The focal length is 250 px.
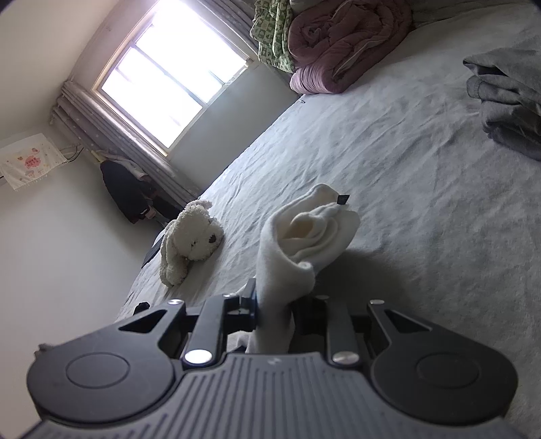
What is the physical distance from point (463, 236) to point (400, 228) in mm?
64

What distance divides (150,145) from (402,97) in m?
2.639

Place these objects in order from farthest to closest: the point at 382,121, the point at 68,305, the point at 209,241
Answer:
the point at 68,305, the point at 209,241, the point at 382,121

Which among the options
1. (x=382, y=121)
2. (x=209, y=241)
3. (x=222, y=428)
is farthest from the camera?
(x=209, y=241)

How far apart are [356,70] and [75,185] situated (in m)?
2.590

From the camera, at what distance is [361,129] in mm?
400

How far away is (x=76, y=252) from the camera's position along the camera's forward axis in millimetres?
1644

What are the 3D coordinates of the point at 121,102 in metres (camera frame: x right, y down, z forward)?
(-1.716, -1.385, 2.242)

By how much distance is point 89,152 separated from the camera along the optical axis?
221.7cm

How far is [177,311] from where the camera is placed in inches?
3.19

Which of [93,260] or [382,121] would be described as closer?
[382,121]

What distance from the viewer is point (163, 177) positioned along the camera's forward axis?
2.415 m

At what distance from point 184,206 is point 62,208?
1.321m

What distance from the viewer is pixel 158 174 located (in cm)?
239.8

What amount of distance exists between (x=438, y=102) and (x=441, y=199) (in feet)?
0.628

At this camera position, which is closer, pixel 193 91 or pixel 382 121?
pixel 382 121

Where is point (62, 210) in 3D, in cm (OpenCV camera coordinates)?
(-190.1, -13.1, 169.7)

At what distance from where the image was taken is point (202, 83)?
87.90 inches

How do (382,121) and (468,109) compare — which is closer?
(468,109)

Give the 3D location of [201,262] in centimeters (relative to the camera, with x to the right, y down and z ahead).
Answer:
(-17.2, 9.1, 58.7)

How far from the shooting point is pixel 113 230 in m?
2.112

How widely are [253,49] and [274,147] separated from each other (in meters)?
1.616

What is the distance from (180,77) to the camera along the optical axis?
7.151 feet
